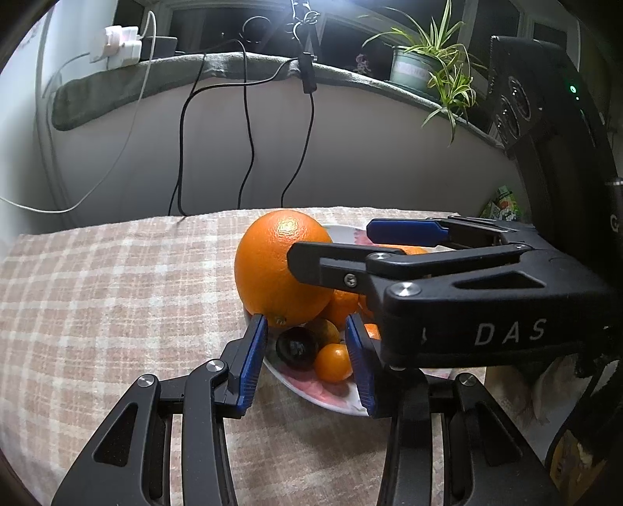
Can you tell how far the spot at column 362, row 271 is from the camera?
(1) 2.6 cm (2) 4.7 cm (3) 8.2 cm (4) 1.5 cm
3

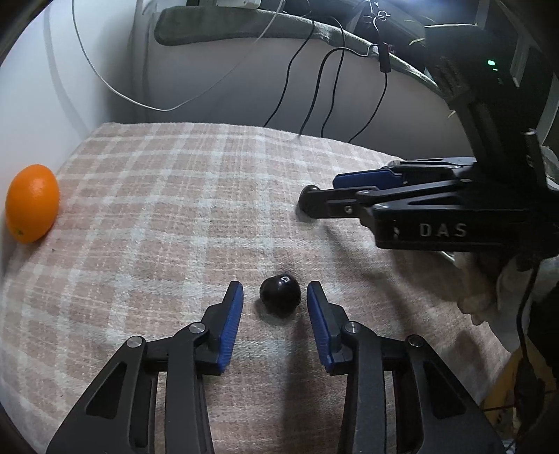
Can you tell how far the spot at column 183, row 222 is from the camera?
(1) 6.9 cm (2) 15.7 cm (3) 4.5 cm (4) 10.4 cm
2

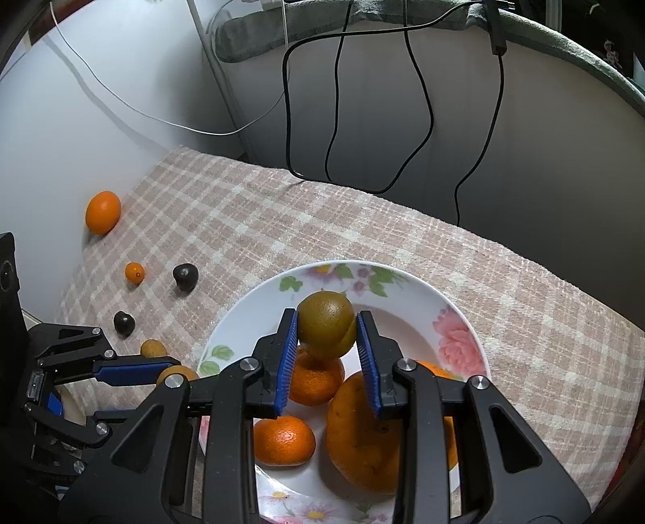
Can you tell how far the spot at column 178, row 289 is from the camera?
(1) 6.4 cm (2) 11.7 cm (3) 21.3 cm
3

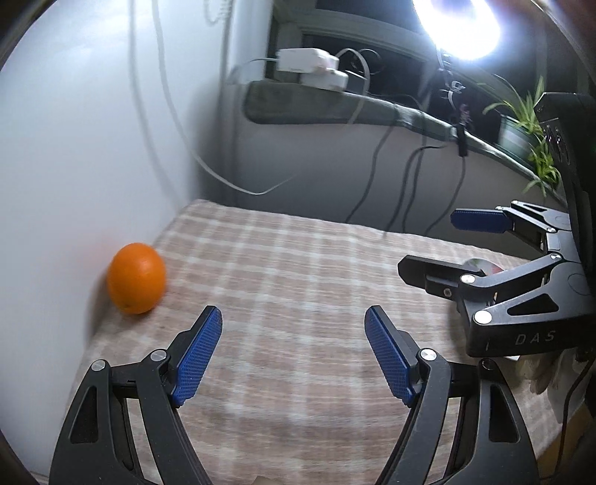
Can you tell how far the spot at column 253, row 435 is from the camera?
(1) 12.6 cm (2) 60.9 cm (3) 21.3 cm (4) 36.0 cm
1

